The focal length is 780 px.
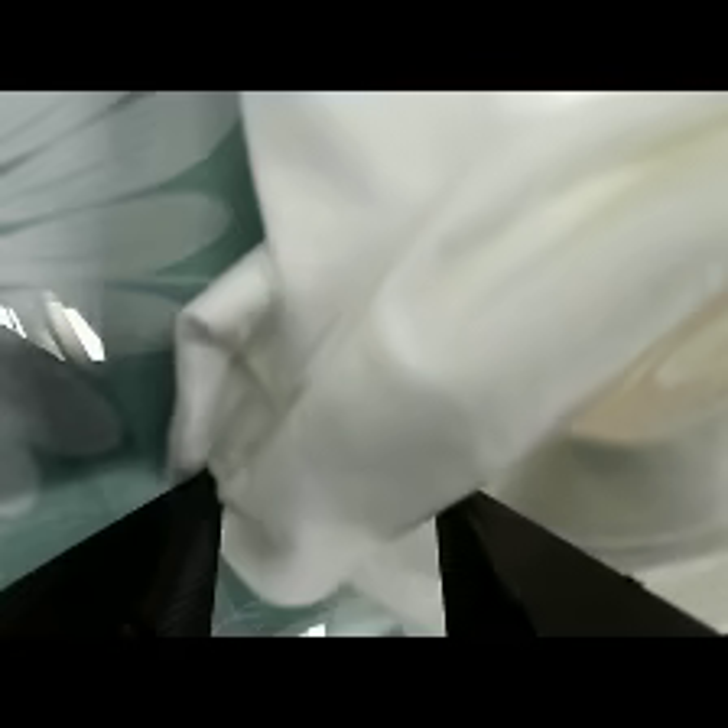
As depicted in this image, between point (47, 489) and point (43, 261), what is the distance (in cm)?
4.8

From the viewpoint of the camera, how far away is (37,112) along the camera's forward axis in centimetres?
10.7

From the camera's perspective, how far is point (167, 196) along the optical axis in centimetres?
12.9

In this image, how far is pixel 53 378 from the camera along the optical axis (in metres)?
0.134

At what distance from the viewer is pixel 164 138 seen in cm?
12.2

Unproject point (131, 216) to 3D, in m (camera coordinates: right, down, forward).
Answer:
(-0.034, -0.026, 0.126)

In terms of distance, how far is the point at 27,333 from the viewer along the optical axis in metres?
0.126

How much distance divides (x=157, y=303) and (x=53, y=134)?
1.45 inches

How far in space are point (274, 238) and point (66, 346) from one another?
0.134 feet

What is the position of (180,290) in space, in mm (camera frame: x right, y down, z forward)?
(-29, -16, 141)

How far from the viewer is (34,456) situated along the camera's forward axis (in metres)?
0.141

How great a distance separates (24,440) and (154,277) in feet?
0.121

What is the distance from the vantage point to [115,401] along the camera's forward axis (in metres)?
0.145

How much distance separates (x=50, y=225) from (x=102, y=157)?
0.013m

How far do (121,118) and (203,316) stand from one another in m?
0.037

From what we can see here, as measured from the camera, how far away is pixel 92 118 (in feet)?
0.371

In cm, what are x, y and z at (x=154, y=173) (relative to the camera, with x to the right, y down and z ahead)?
(-3.0, -3.2, 12.5)

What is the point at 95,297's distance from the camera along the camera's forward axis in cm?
13.1
